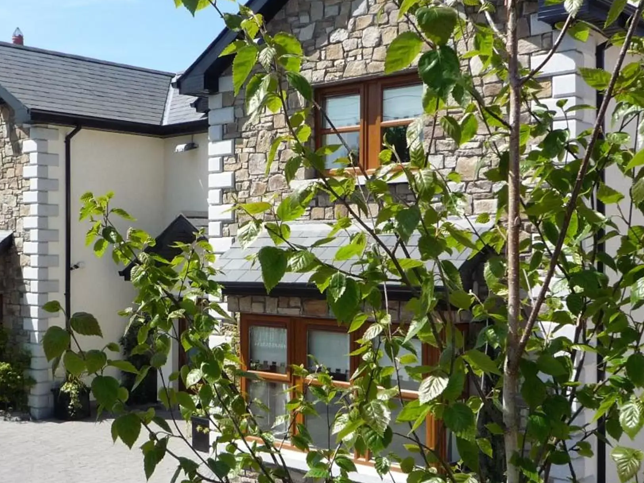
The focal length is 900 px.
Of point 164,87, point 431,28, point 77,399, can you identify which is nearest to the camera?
point 431,28

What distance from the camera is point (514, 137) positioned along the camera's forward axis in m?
2.30

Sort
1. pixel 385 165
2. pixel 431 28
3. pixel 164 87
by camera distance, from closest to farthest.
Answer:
pixel 431 28
pixel 385 165
pixel 164 87

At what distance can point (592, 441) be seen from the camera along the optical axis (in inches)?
380

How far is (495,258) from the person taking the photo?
97.9 inches

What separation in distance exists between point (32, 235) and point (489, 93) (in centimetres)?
925

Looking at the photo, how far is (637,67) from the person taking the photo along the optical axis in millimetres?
2441

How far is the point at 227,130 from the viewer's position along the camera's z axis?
11.4m

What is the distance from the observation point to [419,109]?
31.2 ft

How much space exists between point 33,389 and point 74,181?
3.81m

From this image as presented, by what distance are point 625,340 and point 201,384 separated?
42.9 inches

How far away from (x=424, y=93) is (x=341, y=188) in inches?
15.7

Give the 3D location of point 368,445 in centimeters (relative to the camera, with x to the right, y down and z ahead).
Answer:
(11, 50, 222)

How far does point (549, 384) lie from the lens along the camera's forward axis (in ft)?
7.42

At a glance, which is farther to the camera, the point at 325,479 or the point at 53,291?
the point at 53,291

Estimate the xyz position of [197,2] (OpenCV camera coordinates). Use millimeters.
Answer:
(-305, -585, 2176)

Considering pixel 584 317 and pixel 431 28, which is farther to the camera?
pixel 584 317

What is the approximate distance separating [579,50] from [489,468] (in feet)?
13.2

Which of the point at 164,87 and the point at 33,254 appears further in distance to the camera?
the point at 164,87

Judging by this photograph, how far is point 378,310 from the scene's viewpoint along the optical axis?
229cm

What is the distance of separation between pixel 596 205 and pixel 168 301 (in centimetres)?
133

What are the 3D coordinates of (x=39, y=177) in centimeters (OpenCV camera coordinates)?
(-495, -114, 1528)

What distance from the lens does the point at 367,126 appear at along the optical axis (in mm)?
10396
